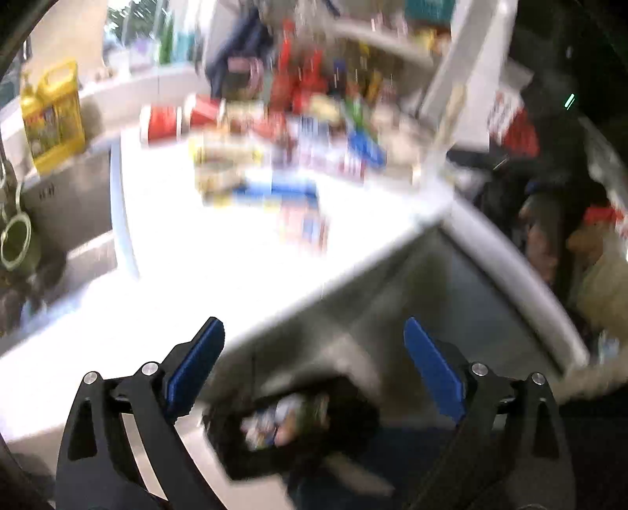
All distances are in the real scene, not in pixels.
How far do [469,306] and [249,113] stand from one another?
2.239 feet

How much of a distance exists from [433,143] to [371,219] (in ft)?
2.41

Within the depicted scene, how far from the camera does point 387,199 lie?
1.255 ft

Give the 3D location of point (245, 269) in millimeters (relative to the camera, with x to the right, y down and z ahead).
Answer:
(-66, 13, 219)

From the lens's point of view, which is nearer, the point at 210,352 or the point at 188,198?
the point at 210,352

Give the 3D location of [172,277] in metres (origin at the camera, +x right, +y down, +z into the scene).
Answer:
(-0.130, 0.019, 0.191)

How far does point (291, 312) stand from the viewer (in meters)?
0.20

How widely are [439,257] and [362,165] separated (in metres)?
0.29

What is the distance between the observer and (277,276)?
0.22 metres

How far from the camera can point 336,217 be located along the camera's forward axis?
309 millimetres

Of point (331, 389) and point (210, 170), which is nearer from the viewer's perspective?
point (210, 170)

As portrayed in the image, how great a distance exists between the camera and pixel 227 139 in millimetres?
350

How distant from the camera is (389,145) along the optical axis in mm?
439

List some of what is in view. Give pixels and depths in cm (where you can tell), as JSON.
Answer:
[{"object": "yellow jug", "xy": [51, 113]}, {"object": "black trash bag", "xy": [290, 427]}, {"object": "white counter", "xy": [157, 282], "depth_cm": 18.2}]

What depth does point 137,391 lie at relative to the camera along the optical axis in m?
0.05

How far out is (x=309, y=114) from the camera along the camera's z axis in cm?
47.8

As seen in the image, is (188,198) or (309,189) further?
(309,189)

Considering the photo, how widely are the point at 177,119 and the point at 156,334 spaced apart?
37.6cm
